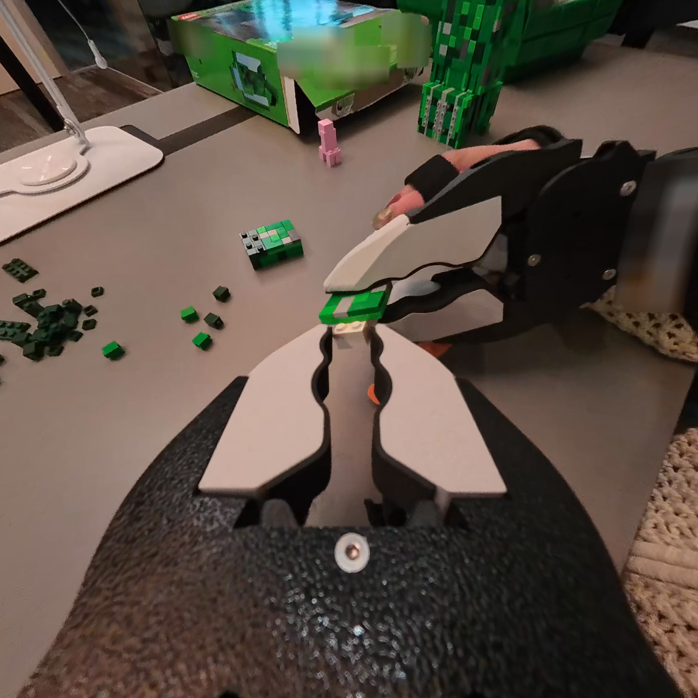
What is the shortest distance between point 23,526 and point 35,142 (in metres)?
0.524

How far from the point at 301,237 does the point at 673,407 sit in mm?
308

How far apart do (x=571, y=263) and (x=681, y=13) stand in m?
0.718

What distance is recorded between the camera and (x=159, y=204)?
32.3 centimetres

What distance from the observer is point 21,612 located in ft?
0.477

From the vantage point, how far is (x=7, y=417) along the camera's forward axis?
0.653 feet

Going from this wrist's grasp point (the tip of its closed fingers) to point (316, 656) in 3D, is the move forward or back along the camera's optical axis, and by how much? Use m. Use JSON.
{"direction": "back", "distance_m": 0.105}

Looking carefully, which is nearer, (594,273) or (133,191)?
(594,273)

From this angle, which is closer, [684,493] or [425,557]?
[425,557]

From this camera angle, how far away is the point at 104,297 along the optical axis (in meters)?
0.253

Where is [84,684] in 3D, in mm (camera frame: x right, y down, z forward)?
(-34, 43, 37)

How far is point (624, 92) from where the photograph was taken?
0.420 m

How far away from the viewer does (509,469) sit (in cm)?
6.8

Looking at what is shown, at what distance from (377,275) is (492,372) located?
0.116 meters

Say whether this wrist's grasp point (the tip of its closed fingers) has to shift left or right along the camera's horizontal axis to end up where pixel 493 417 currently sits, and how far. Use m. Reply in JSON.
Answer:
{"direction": "right", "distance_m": 0.039}

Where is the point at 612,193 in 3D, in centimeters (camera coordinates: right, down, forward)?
(11.4, -6.7, 12.7)

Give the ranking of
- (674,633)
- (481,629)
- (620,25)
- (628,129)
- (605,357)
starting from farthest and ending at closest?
(620,25) → (628,129) → (605,357) → (674,633) → (481,629)

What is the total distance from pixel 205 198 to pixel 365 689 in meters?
0.392

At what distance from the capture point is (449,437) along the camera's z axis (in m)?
0.075

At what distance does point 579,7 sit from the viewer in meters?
0.397

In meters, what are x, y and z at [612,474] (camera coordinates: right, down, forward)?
(0.151, 0.072, 0.168)

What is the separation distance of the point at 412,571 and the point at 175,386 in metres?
0.208

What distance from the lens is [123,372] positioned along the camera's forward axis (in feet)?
0.705

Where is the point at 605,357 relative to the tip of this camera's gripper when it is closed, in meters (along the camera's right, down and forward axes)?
(0.180, 0.015, 0.063)

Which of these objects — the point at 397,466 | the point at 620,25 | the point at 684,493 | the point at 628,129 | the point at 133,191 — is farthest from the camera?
the point at 620,25

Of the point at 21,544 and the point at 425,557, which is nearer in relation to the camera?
the point at 425,557

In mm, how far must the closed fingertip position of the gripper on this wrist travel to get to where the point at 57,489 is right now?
200
